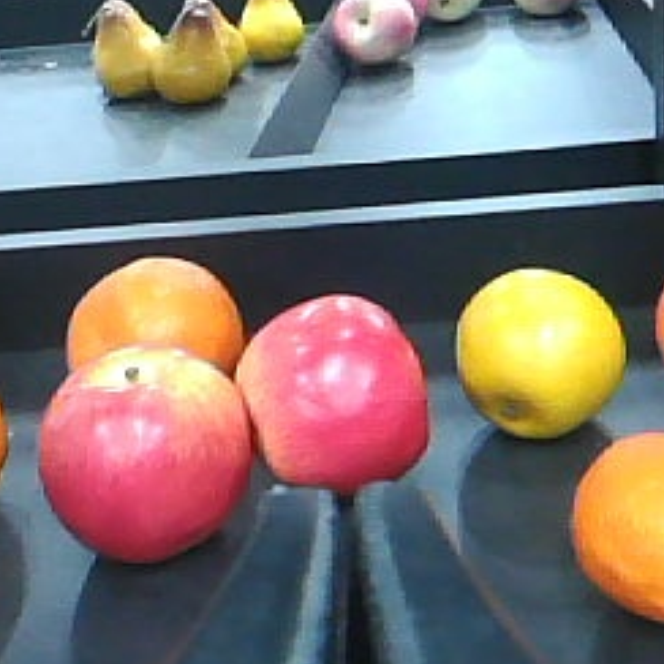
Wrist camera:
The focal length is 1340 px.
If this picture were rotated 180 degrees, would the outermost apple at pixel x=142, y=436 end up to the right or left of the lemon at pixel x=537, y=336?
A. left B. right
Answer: B. right
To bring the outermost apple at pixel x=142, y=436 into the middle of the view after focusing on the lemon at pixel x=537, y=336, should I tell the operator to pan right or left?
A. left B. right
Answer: A. left
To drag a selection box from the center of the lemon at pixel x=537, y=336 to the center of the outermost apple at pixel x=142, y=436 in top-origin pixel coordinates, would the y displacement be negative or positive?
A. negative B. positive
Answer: B. positive
